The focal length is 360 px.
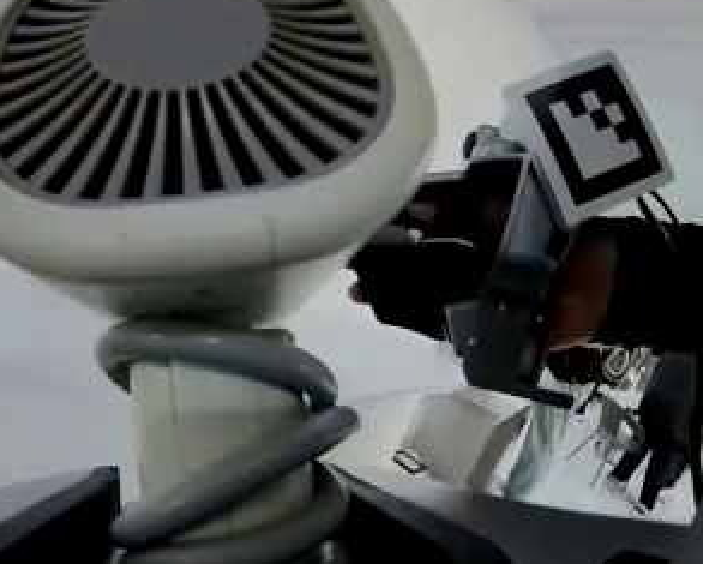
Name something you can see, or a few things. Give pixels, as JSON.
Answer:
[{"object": "hair dryer", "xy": [176, 130]}, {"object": "grey cord", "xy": [229, 507]}]

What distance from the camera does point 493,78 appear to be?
5.118 ft

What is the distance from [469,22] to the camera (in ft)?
4.39

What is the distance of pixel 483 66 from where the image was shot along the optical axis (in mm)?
1483

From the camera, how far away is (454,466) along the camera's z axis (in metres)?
1.54

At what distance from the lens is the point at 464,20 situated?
1.31m

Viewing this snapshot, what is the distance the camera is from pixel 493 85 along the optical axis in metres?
1.57

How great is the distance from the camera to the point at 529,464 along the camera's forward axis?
66.11 inches
